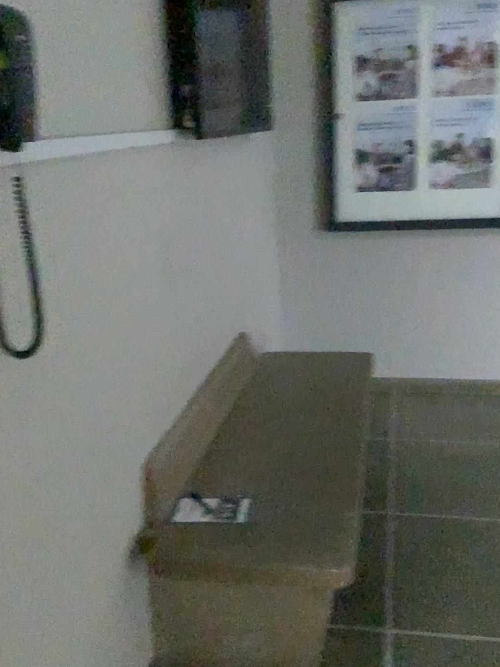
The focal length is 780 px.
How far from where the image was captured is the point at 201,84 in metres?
2.37

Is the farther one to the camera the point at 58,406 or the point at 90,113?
the point at 90,113

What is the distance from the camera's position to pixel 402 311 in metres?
4.10

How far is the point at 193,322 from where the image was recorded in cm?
253

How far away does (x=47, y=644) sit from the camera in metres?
1.48

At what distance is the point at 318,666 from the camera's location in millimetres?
2098

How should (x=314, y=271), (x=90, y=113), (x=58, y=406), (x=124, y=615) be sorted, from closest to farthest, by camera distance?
(x=58, y=406) → (x=90, y=113) → (x=124, y=615) → (x=314, y=271)

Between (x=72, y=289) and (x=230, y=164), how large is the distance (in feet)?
5.33

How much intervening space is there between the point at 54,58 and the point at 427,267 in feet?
9.29

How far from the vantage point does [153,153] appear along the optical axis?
2115 millimetres

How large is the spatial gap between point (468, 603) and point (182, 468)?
0.97 m

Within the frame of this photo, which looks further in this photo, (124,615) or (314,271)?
(314,271)

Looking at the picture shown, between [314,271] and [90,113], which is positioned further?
[314,271]

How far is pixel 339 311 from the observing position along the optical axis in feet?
13.6

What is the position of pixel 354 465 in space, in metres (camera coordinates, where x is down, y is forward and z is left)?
(0.39, 2.32, -0.31)

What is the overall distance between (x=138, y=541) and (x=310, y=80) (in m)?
2.64

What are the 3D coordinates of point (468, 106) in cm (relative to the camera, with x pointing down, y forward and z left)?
(-109, 376, -105)

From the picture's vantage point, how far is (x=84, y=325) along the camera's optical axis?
5.45 feet

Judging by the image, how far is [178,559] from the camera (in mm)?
1891

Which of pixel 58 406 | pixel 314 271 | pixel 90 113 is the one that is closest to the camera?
pixel 58 406

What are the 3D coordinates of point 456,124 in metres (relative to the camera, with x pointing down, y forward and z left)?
(-1.01, 3.79, -1.01)

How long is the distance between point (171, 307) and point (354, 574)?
1.06 m

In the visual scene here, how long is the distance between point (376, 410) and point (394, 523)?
1.14m
